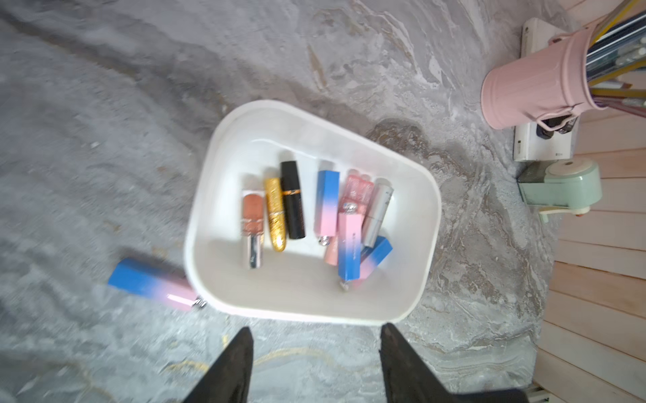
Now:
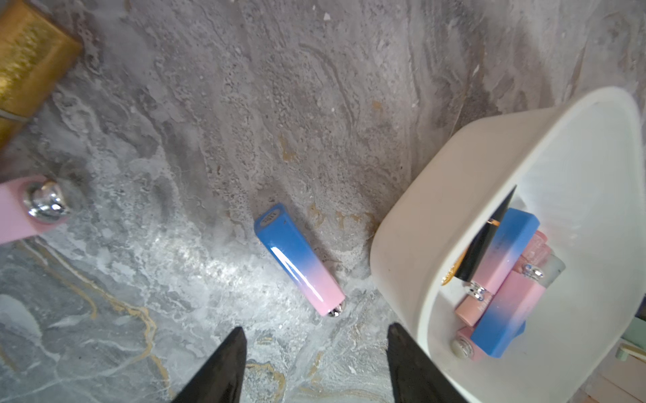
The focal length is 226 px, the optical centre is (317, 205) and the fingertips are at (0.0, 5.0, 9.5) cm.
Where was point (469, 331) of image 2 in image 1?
[336, 269]
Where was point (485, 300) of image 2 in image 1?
[334, 243]
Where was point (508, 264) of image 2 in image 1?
[333, 210]
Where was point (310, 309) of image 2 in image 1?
[193, 311]
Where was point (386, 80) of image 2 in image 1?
[158, 152]
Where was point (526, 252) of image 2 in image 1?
[349, 194]
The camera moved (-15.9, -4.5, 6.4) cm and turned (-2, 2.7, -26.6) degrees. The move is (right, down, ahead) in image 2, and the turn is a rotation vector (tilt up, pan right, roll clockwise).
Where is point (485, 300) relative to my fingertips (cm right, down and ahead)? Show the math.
In image 1: (334, 243)
Lens distortion: small
With the camera's turn undone = (334, 243) rotated by (2, -2.7, 26.6) degrees = (307, 236)
Parallax in x = 307 - 485 = -178 px
Pixels from centre = 307 - 317 = -10 px
Depth = (focal length * move right - pixels from centre * move ahead) / parallax = (226 * (-15.9) - (-10) * 6.4) / (-178) = (-3593.4 - (-64)) / (-178) = -3529.4 / (-178) = 19.8 cm
Right of the camera ≈ 14.8 cm
Down from the camera ≈ 7.8 cm
From the fingertips = (right, down, depth) - fingertips = (14.8, 7.8, 19.8) - (0.0, 5.0, 9.5) = (14.8, 2.8, 10.3) cm
Is that point where the fingertips would close? no
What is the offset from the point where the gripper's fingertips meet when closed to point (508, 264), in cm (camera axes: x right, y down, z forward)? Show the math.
In image 1: (333, 210)
Lens distortion: small
With the camera's turn undone = (333, 210) rotated by (2, -2.7, 26.6) degrees = (321, 207)
Parallax in x = 321 - 508 = -187 px
Pixels from centre = 321 - 317 = 4 px
Depth = (focal length * move right - pixels from centre * move ahead) / parallax = (226 * (-15.9) - 4 * 6.4) / (-187) = (-3593.4 - 25.6) / (-187) = -3619 / (-187) = 19.4 cm
Right of the camera ≈ 16.5 cm
Down from the camera ≈ 4.7 cm
From the fingertips = (right, down, depth) - fingertips = (16.5, 4.7, 19.4) - (0.0, 5.0, 9.5) = (16.5, -0.3, 9.9) cm
Is that point where the fingertips would close? no
